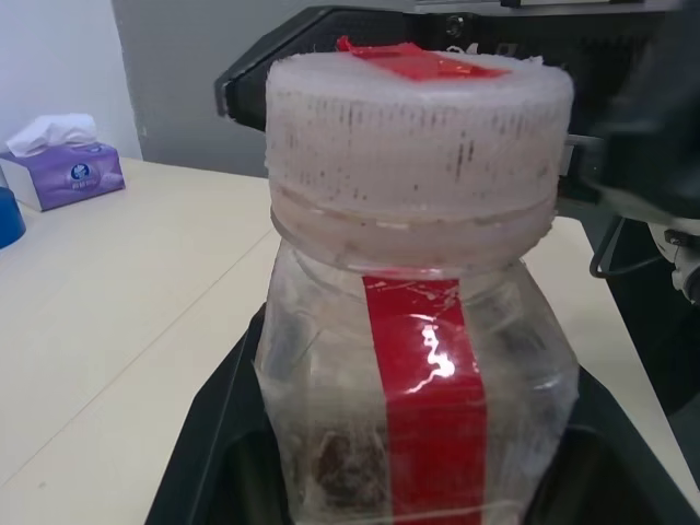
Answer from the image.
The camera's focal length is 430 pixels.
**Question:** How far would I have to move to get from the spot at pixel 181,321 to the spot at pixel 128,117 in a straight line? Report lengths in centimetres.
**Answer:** 59 cm

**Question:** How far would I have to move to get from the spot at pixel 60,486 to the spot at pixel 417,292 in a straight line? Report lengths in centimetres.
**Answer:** 28 cm

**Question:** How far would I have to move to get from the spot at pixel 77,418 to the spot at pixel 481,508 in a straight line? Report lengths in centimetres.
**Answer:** 30 cm

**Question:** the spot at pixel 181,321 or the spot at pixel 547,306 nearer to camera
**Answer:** the spot at pixel 547,306

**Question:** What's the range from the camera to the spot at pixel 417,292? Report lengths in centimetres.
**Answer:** 6 cm

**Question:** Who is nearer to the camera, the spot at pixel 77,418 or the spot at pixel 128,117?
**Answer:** the spot at pixel 77,418

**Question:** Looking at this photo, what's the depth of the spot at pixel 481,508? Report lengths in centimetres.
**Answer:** 6 cm

